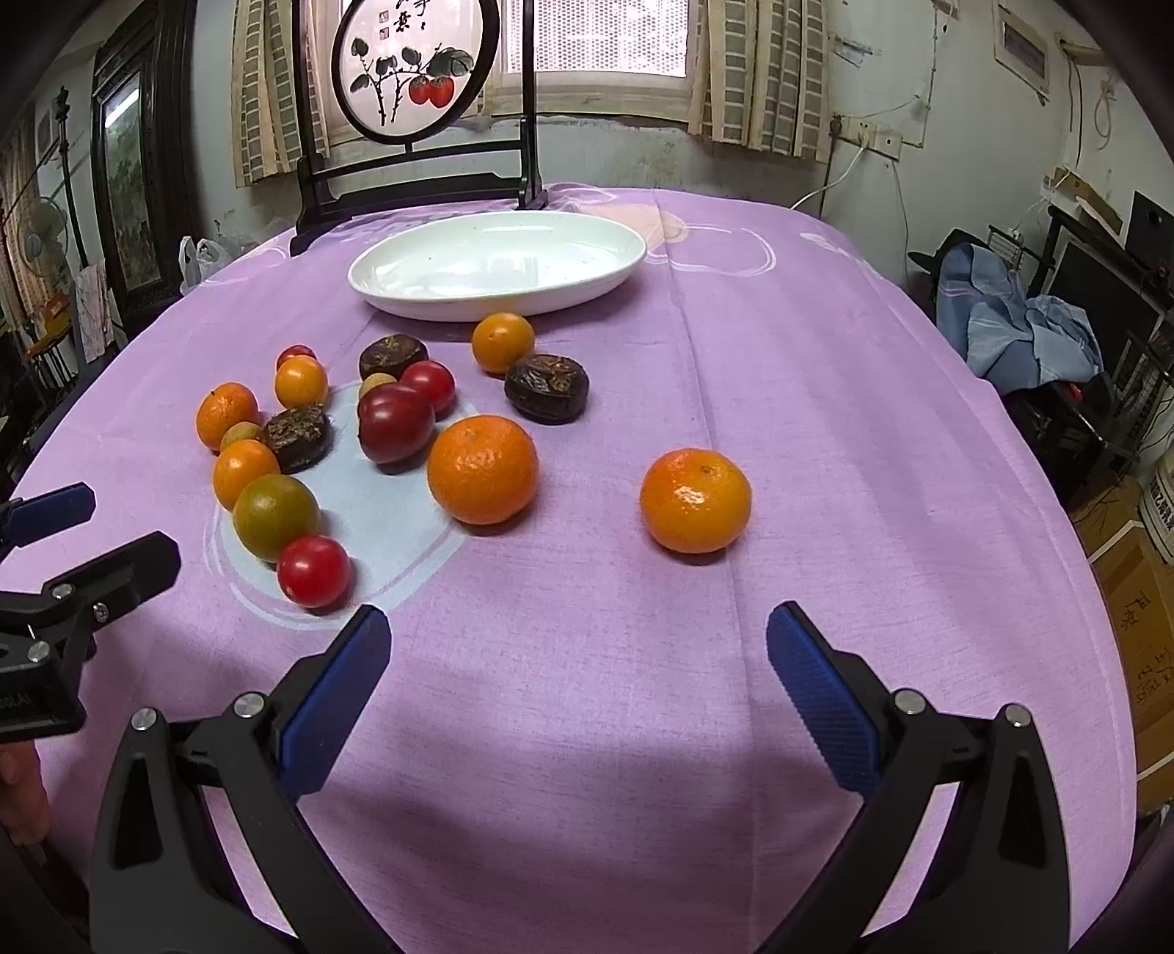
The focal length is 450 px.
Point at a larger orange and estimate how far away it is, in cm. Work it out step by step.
Pixel: (483, 461)
Edges: (427, 470), (538, 470)
Size in the image = 538 - 427 = 111 px
Real size ≈ 4.4 cm
Depth = focal length · real size / size in the image = 450 · 4.4 / 111 = 17.8 cm
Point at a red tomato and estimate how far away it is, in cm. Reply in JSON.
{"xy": [315, 564], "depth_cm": 14.3}
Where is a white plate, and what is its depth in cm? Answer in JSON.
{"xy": [475, 266], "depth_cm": 37.7}
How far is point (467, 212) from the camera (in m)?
0.521
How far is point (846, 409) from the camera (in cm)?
23.8
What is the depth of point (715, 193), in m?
0.973
